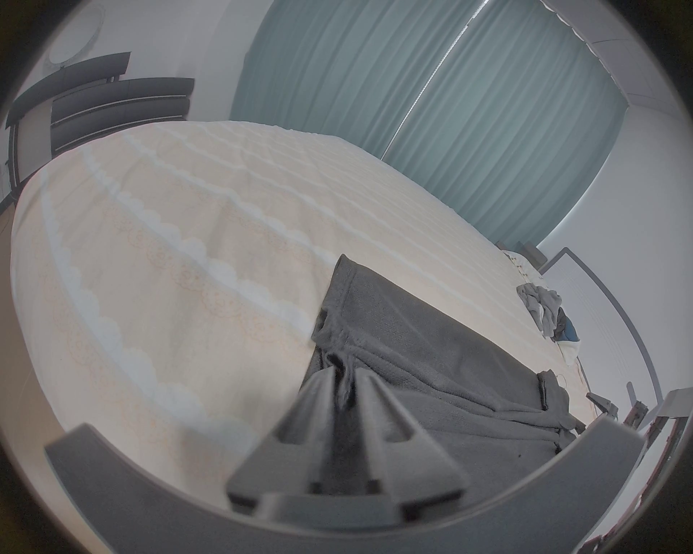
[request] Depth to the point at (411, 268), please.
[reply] 237 mm
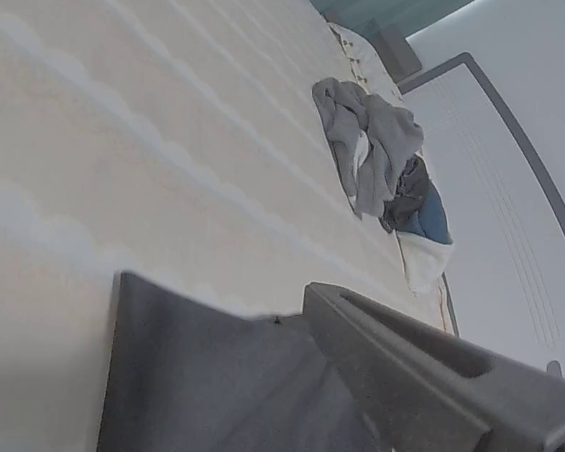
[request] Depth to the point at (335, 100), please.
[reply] 587 mm
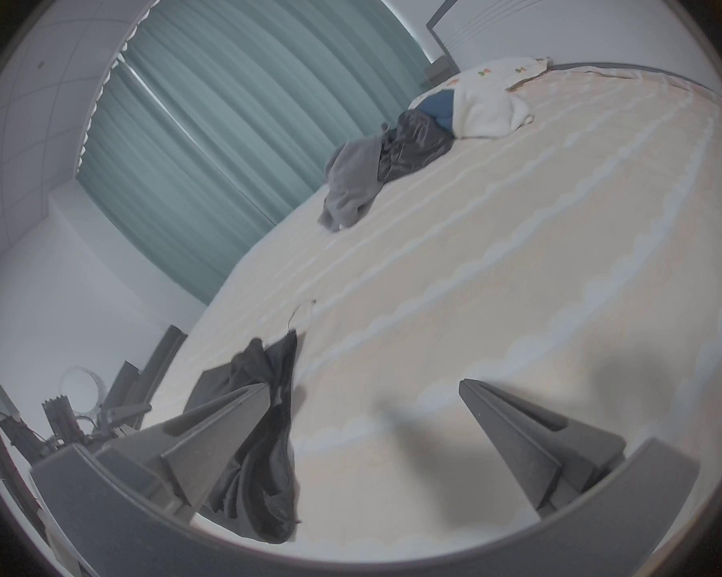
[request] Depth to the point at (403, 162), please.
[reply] 375 mm
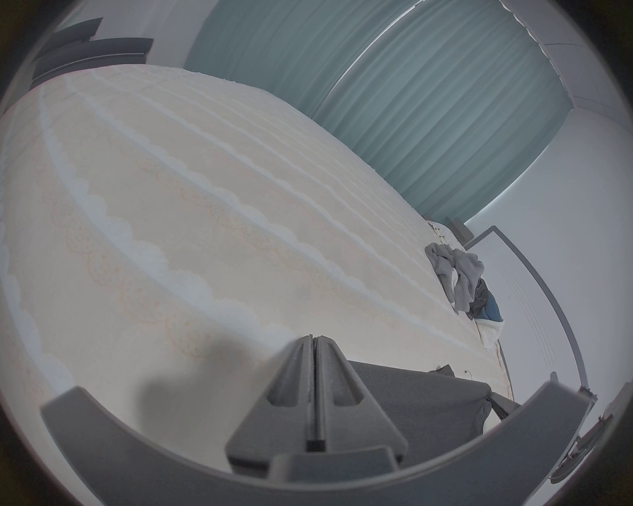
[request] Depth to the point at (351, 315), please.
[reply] 133 mm
